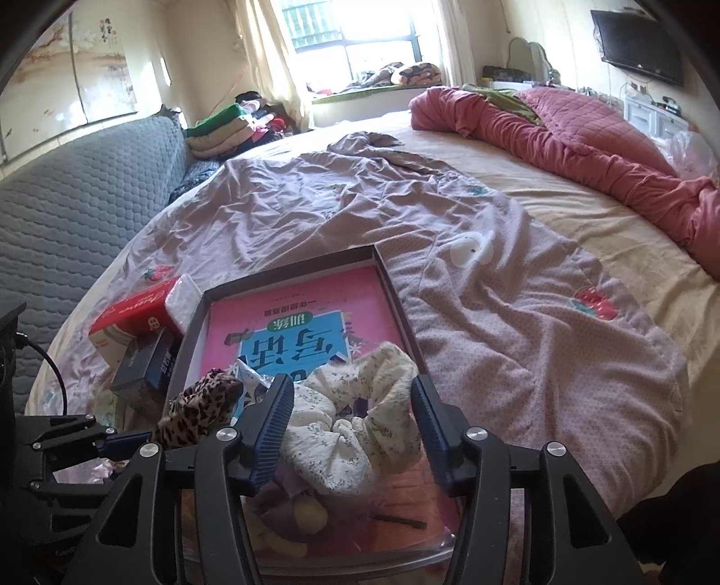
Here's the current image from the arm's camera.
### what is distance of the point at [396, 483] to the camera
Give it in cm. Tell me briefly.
Around 14.0 centimetres.

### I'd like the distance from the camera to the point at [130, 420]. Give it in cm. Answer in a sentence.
The camera is 22.8 centimetres from the point at [130, 420].

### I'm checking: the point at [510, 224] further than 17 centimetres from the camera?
Yes

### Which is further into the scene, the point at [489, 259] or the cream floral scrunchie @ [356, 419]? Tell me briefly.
The point at [489, 259], I'd say.

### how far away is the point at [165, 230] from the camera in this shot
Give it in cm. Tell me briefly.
61.8 centimetres.

